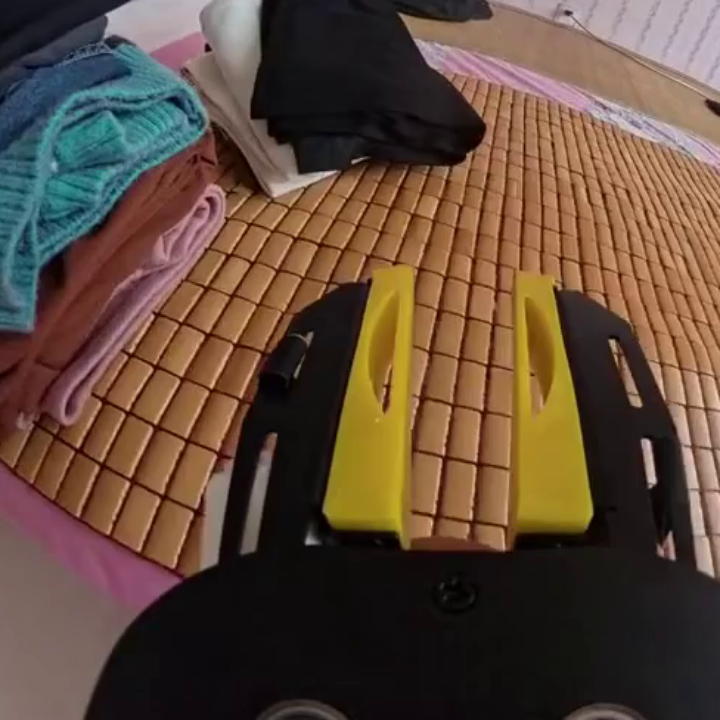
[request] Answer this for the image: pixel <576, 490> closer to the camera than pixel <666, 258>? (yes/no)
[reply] yes
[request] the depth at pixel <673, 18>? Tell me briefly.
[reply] Around 997mm.
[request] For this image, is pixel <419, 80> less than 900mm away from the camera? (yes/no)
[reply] yes
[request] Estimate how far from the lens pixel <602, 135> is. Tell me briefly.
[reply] Approximately 605mm.
